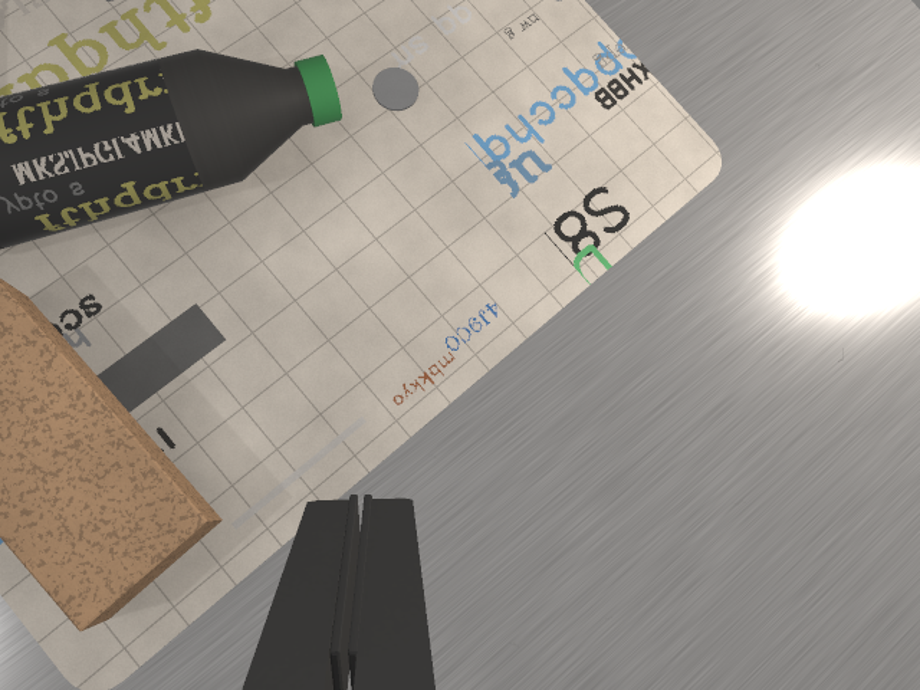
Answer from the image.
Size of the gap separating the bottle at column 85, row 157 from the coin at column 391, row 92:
3 cm
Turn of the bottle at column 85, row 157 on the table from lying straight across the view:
21 degrees
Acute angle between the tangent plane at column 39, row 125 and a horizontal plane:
1 degree
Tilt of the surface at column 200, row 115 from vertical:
66 degrees
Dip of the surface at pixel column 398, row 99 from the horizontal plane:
1 degree
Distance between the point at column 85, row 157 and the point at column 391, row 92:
15 cm
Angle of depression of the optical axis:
76 degrees
